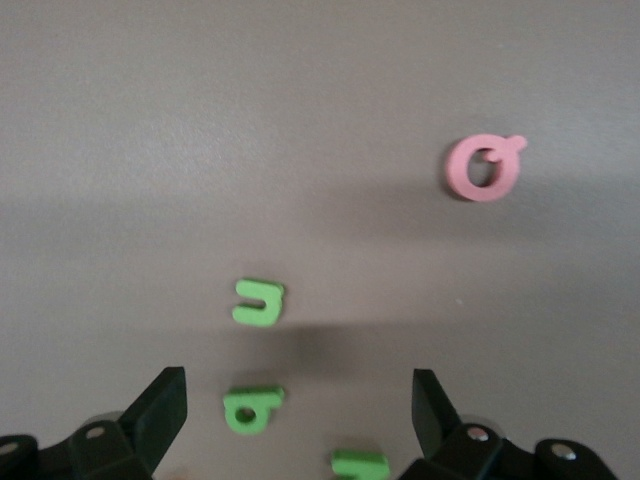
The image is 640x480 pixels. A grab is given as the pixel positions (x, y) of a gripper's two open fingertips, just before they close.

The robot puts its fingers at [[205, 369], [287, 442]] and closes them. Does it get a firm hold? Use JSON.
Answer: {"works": true}

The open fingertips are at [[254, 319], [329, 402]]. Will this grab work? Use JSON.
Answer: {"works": false, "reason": "misses"}

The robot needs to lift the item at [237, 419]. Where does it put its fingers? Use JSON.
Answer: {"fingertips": [[252, 370], [262, 442]]}

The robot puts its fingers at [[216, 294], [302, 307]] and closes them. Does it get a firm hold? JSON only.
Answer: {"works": true}

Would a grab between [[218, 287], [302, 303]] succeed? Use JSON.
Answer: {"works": true}

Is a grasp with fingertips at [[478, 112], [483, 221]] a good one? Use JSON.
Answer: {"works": true}

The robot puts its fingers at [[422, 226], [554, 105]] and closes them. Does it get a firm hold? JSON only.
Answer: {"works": true}

